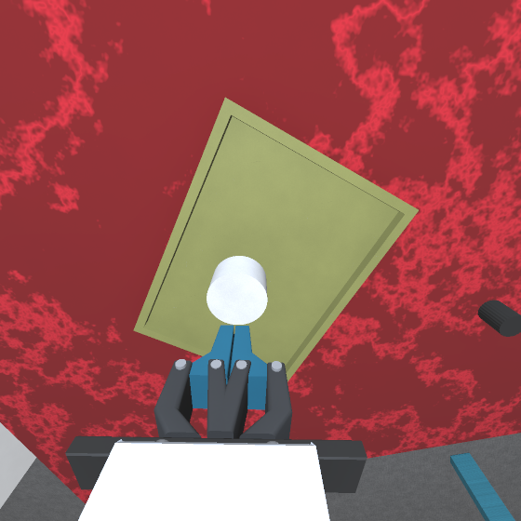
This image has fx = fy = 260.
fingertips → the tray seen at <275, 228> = 0.094 m
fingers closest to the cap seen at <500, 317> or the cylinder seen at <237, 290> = the cylinder
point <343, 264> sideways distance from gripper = right 0.083 m
